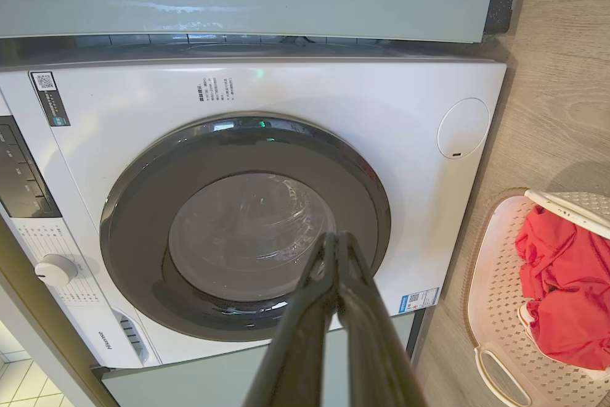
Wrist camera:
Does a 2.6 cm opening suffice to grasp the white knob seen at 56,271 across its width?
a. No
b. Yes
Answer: a
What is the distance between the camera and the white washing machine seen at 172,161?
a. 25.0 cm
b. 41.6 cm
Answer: b
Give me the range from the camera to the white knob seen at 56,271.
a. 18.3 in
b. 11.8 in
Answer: a
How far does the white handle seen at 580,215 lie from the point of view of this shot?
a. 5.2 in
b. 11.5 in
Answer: b
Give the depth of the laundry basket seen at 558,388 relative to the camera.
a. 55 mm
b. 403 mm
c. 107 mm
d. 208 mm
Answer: b
